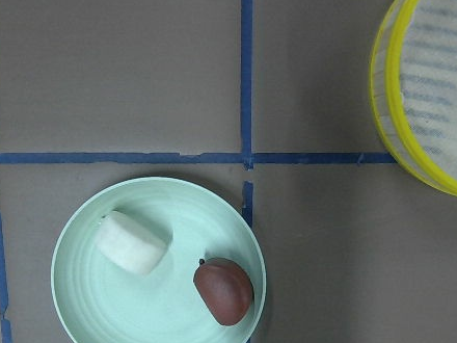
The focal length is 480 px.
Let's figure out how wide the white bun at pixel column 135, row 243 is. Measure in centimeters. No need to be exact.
4

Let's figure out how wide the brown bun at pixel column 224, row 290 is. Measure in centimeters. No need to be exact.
5

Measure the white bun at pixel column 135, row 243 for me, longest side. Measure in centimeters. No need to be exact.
6

